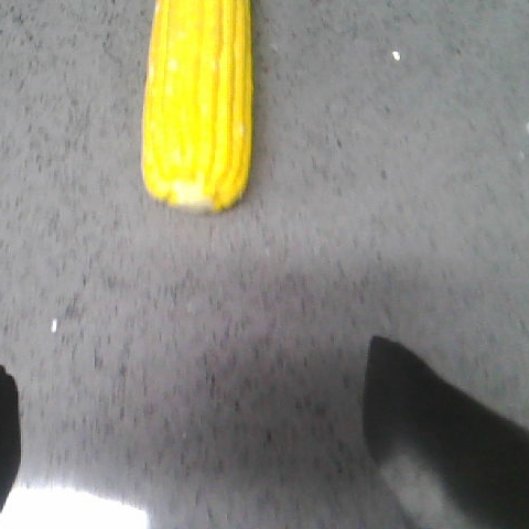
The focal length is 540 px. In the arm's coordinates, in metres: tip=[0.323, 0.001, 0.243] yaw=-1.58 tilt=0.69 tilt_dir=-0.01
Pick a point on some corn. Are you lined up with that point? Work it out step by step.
Corn: at (196, 127)
Where the gripper would land if lowered straight down: (197, 421)
Offset right in the image ≈ 0.002 m
Offset up in the image ≈ 0.122 m
Image right, in the arm's axes = (cos(yaw), sin(yaw)) = (cos(-1.58), sin(-1.58)) = (-0.009, -1.000)
Image up, in the arm's axes = (-sin(yaw), cos(yaw)) = (1.000, -0.009)
Move = offset right · image right + offset up · image up = 0.002 · (-0.009, -1.000) + 0.122 · (1.000, -0.009) = (0.122, -0.003) m
Goal = tip + move = (0.323, 0.001) + (0.122, -0.003) = (0.445, -0.002) m
Distance to move = √(0.122² + (-0.003)²) = 0.122 m
Lined up (within 0.02 m)? 0.122 ≥ 0.02, so no
